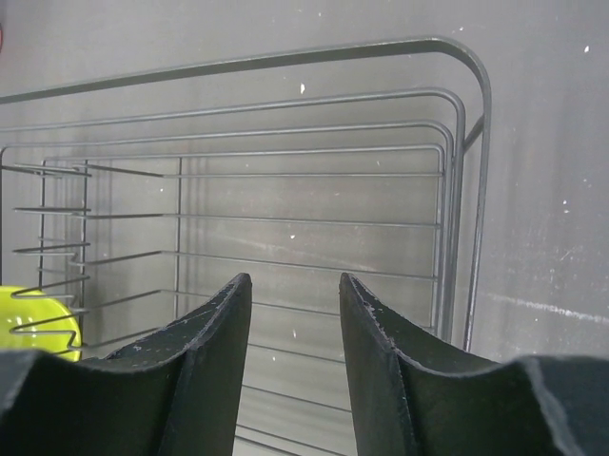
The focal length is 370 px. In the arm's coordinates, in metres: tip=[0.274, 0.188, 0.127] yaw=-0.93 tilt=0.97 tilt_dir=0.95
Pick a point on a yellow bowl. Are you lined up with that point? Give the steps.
Yellow bowl: pixel (17, 313)
Going straight down, the gripper lands at: (364, 265)
Error right in the image ≈ -0.279 m
Error up in the image ≈ -0.044 m
Image right, in the arm's axes = (cos(yaw), sin(yaw)) = (cos(-0.93), sin(-0.93)) = (0.598, -0.802)
Image up, in the arm's axes = (-sin(yaw), cos(yaw)) = (0.802, 0.598)
Move = error right · image right + error up · image up = -0.279 · (0.598, -0.802) + (-0.044) · (0.802, 0.598) = (-0.202, 0.197) m
Target = tip + move = (0.274, 0.188) + (-0.202, 0.197) = (0.072, 0.385) m
Distance to move = √((-0.202)² + 0.197²) = 0.282 m
Lined up (within 0.02 m)? 0.282 ≥ 0.02, so no
